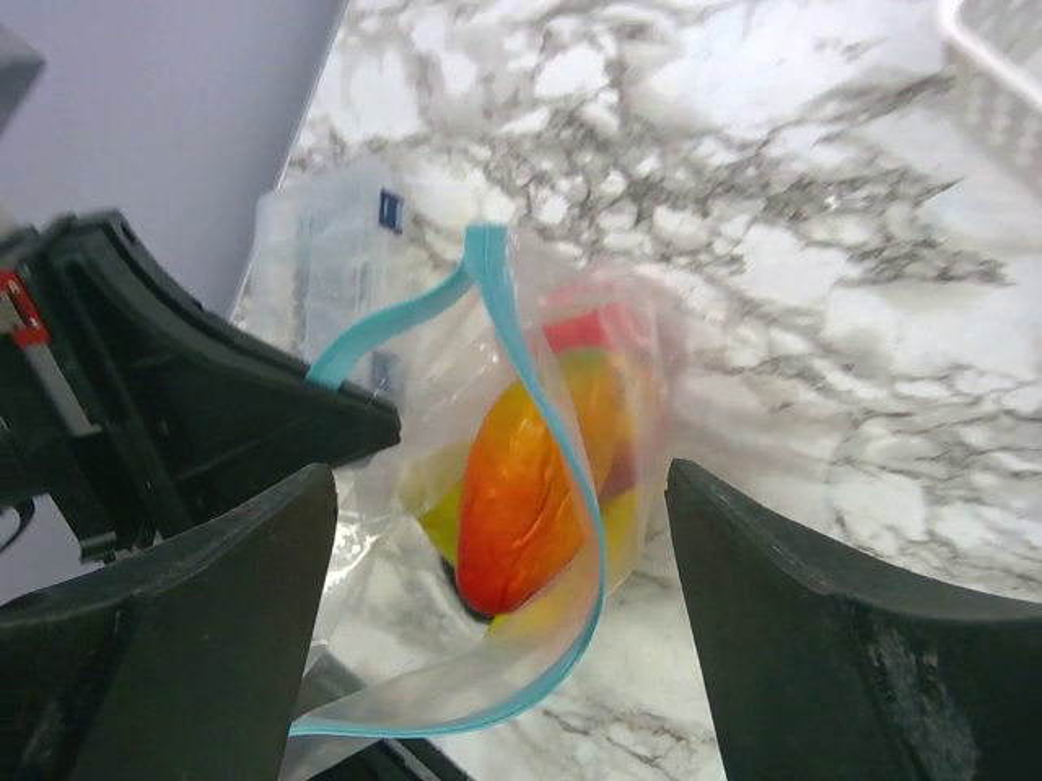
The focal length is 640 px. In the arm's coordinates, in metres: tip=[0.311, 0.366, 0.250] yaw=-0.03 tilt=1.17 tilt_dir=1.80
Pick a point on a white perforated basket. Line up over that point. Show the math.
White perforated basket: at (1000, 82)
Spot straight below the gripper: (732, 511)
Gap right in the image ≈ 0.133 m
Gap up in the image ≈ 0.156 m
Image right, in the arm's axes = (cos(yaw), sin(yaw)) = (cos(-0.03), sin(-0.03)) = (1.000, -0.030)
Image up, in the arm's axes = (-sin(yaw), cos(yaw)) = (0.030, 1.000)
Move = gap right × image right + gap up × image up = 0.133 × (1.000, -0.030) + 0.156 × (0.030, 1.000) = (0.138, 0.152) m
Target = tip + move = (0.311, 0.366) + (0.138, 0.152) = (0.449, 0.518) m
Length of the move = √(0.138² + 0.152²) = 0.205 m
Lined up before moving (within 0.02 m)? 0.205 ≥ 0.02, so no
